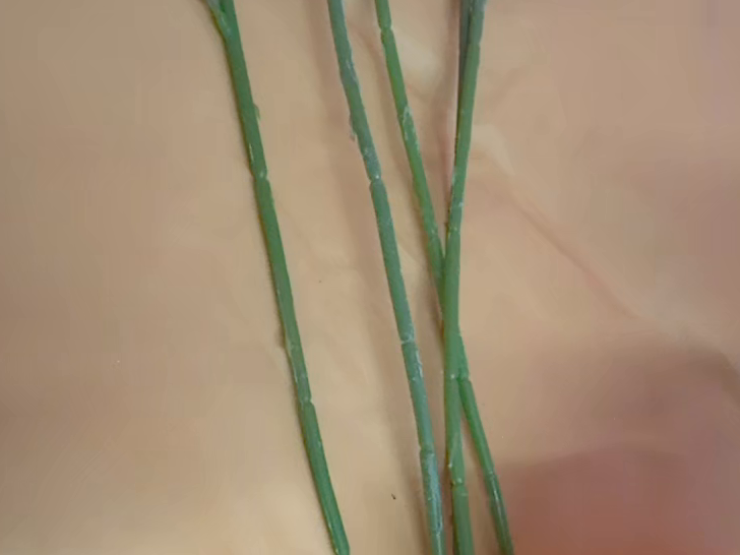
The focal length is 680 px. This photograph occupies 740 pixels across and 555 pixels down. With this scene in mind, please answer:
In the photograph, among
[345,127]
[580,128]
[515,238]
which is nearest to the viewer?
[345,127]

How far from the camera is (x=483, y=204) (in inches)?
11.14

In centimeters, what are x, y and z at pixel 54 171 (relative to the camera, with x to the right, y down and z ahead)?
(-8.6, -2.5, 19.0)

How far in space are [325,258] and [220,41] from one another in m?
0.070

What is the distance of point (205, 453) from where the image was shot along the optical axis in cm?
19.5

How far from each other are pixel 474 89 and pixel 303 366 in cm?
12.5

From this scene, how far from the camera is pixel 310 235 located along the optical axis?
0.764ft

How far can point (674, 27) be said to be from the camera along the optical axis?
0.389m

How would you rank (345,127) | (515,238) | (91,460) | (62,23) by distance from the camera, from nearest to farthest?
1. (91,460)
2. (62,23)
3. (345,127)
4. (515,238)

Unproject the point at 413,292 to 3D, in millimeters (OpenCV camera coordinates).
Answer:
(15, 7, 253)

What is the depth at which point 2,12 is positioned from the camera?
0.193 metres

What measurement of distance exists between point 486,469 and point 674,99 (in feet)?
0.732

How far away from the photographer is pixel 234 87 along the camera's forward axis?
0.228m

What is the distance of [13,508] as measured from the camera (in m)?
0.163

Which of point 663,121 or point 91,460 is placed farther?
point 663,121

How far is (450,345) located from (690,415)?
163mm

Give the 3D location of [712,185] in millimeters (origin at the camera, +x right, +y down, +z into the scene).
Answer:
(179, -41, 387)

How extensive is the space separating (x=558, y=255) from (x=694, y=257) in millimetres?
105

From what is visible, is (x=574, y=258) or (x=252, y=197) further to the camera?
(x=574, y=258)

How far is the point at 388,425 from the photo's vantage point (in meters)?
0.235

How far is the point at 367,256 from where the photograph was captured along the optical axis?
24.4 cm

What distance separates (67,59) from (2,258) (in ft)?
0.184

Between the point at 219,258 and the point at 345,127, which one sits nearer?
the point at 219,258
